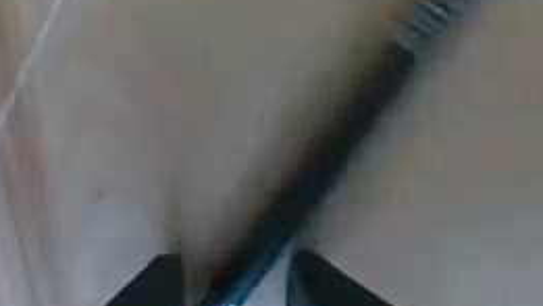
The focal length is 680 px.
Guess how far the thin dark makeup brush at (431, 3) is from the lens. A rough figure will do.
The depth is 3 in.

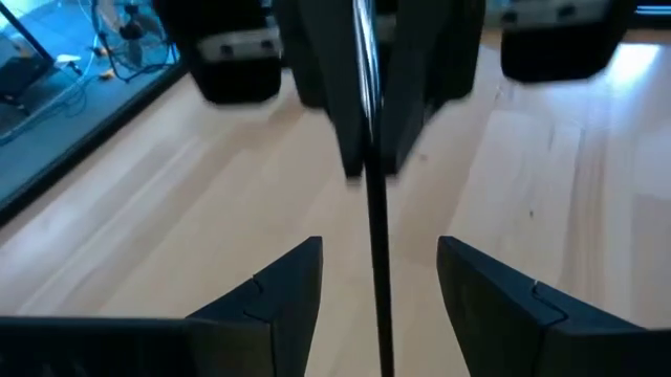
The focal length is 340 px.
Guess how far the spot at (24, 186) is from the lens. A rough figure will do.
The depth is 18 in.

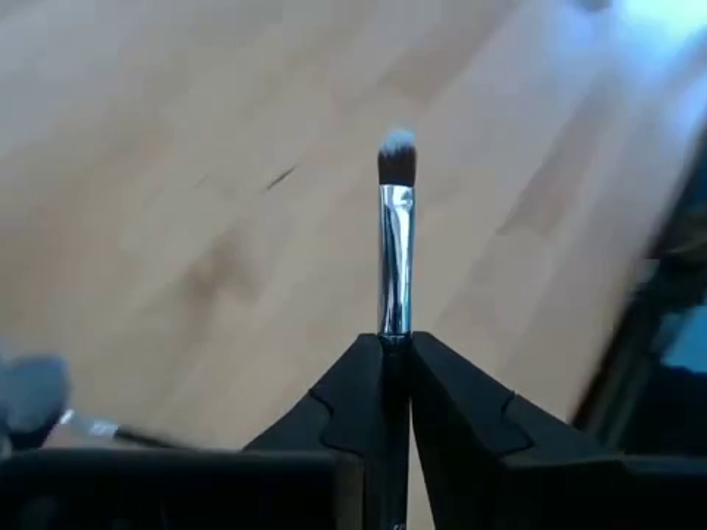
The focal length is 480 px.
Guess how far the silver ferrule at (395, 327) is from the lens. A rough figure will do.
The depth is 4 in.

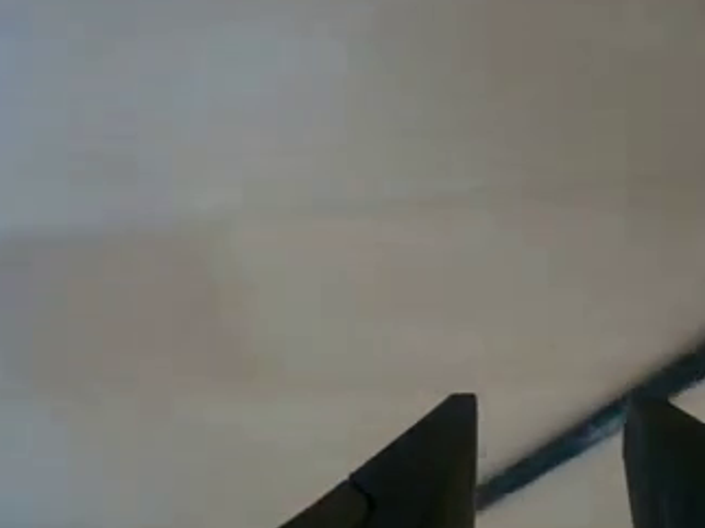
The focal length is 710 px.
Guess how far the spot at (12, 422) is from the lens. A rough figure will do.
The depth is 9 in.

